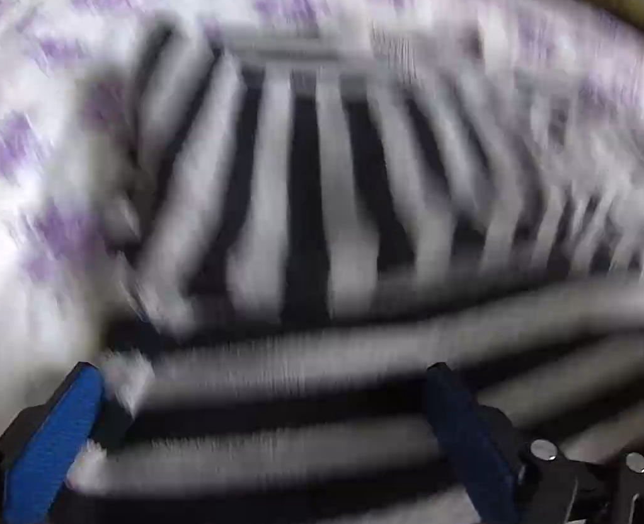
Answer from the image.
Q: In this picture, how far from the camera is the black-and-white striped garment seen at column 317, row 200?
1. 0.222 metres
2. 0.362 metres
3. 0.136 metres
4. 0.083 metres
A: 3. 0.136 metres
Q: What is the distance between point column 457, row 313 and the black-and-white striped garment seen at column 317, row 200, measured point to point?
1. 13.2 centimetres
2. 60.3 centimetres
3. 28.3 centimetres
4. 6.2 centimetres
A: 4. 6.2 centimetres
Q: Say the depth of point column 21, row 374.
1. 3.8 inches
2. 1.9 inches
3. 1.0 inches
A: 1. 3.8 inches
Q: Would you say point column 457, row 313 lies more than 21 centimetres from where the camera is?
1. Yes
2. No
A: 2. No
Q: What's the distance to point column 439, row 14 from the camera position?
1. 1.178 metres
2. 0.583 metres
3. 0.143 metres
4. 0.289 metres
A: 4. 0.289 metres
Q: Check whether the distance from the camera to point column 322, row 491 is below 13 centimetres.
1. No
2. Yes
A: 2. Yes
